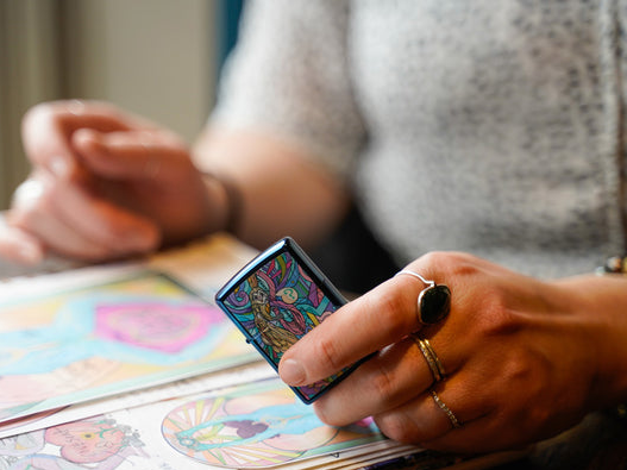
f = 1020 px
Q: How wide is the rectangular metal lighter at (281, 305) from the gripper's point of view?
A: Around 40 mm
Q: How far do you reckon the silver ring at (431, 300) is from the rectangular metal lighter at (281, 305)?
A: Around 57 mm
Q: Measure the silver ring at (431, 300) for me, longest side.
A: Around 23 mm
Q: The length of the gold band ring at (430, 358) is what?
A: Around 20 mm
